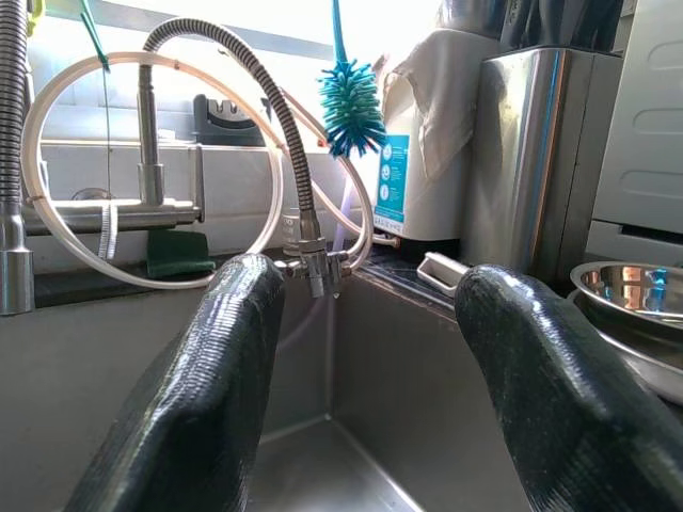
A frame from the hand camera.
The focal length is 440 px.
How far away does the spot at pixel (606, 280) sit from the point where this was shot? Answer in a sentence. It's roughly 34.2 cm from the lens.
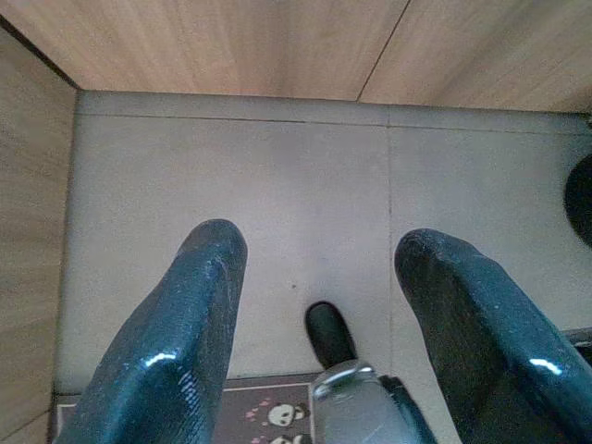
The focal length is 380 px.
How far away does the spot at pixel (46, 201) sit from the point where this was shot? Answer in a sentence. It's roughly 59.0 cm from the lens.
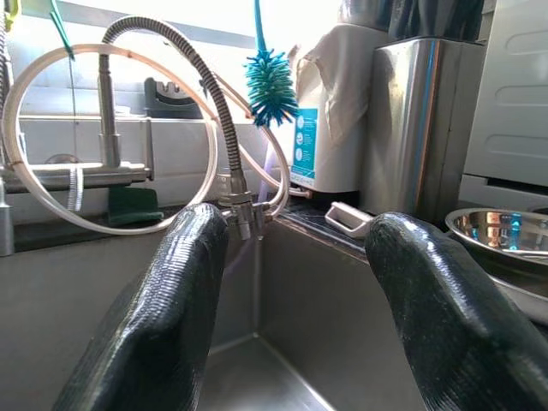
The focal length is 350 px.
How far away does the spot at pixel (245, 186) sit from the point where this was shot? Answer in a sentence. It's roughly 38.3 cm from the lens.
